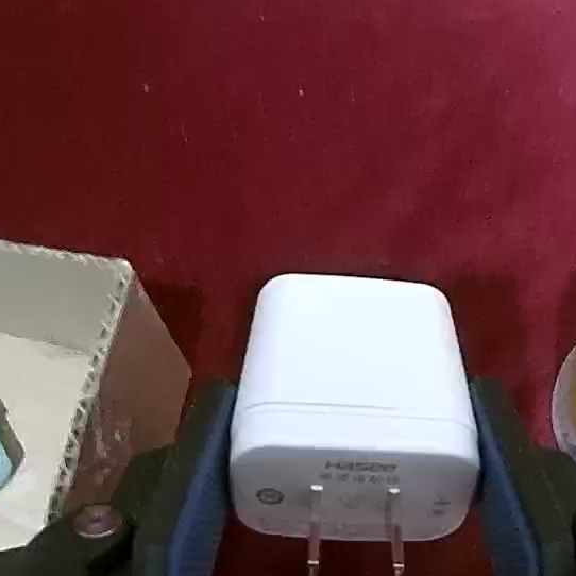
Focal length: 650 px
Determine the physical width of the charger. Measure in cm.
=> Approximately 3.9 centimeters.
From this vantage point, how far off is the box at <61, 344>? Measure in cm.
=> 19.5 centimeters from the camera.
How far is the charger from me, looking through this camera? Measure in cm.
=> 9.8 centimeters from the camera.
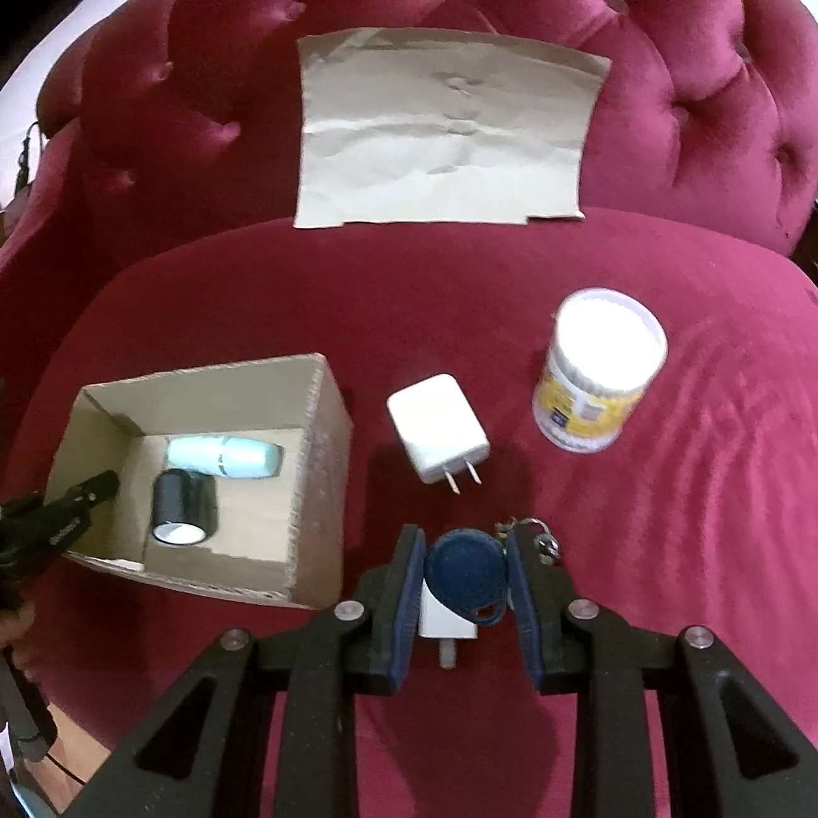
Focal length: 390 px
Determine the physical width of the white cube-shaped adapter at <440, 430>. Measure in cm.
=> Approximately 4.1 centimeters.
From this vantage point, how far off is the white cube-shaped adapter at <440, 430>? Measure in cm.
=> 20.8 centimeters from the camera.
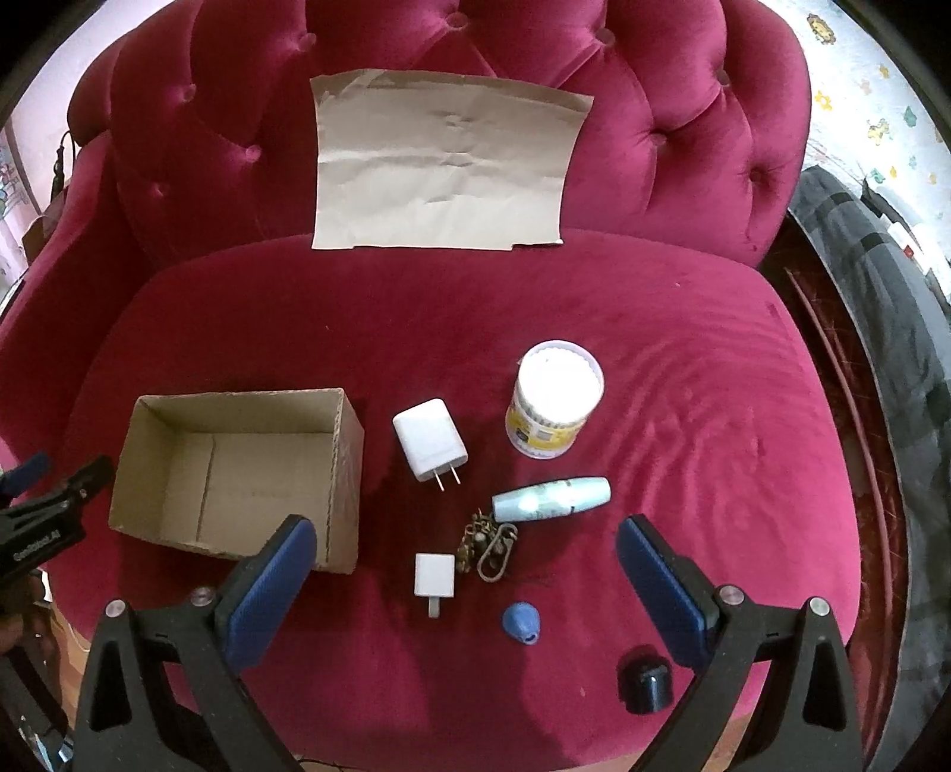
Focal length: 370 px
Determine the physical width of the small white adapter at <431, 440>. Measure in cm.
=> Approximately 4.1 centimeters.
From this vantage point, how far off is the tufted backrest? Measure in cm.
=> 30.5 centimeters from the camera.
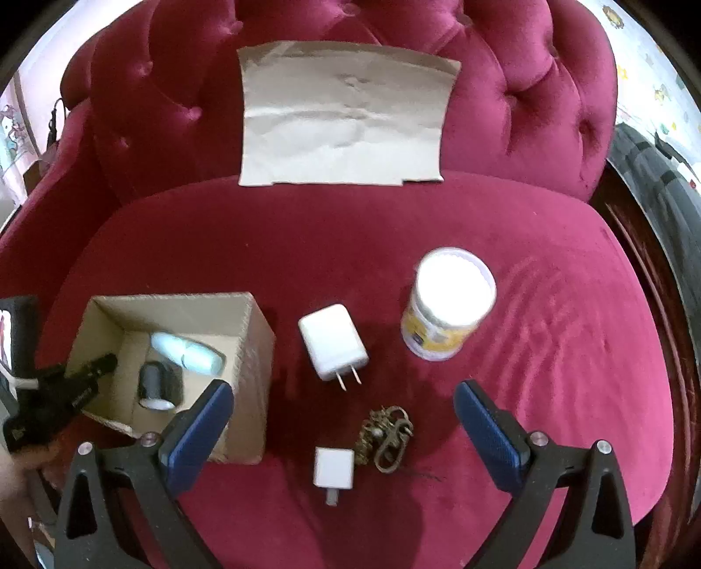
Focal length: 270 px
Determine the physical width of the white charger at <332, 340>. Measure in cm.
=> Approximately 4.1 centimeters.
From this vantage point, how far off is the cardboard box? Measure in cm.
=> 21.4 centimeters from the camera.
